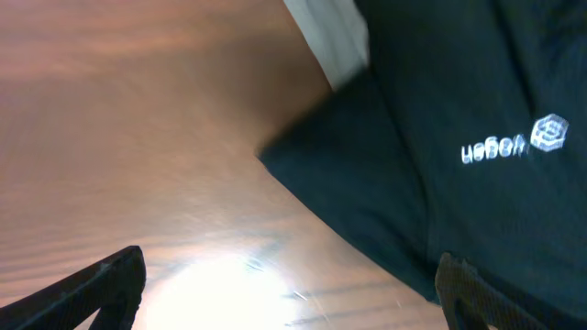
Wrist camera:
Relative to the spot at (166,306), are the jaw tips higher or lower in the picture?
Higher
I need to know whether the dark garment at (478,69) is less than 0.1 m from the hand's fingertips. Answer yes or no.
No
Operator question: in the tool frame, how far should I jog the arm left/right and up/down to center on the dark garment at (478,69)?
0.153 m right, 0.041 m up
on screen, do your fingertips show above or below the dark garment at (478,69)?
Below
